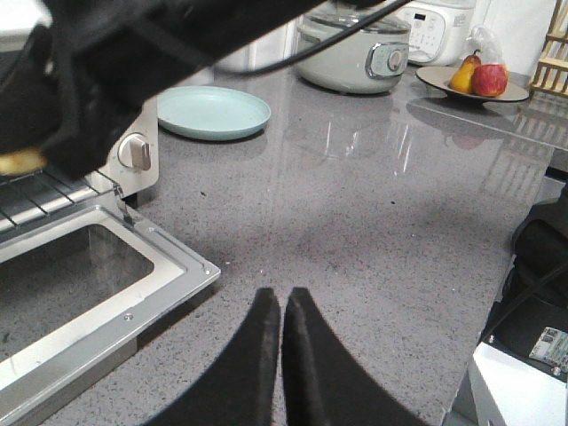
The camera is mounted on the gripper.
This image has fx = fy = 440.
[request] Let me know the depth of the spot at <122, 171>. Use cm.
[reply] 44.6
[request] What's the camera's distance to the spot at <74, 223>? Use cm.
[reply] 40.9
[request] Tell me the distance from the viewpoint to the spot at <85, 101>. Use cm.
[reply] 20.2
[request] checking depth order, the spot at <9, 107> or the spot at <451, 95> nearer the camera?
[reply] spot at <9, 107>
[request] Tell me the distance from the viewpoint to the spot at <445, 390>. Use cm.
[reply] 33.9
